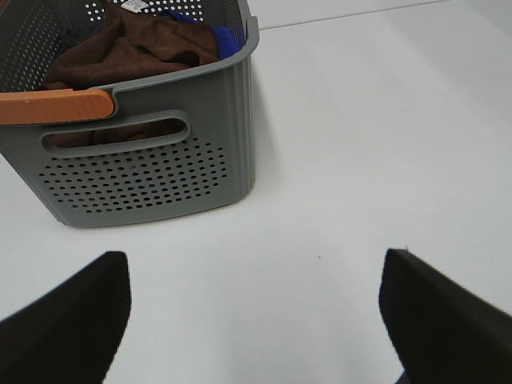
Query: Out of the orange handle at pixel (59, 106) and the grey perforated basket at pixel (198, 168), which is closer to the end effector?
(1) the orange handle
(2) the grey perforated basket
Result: 1
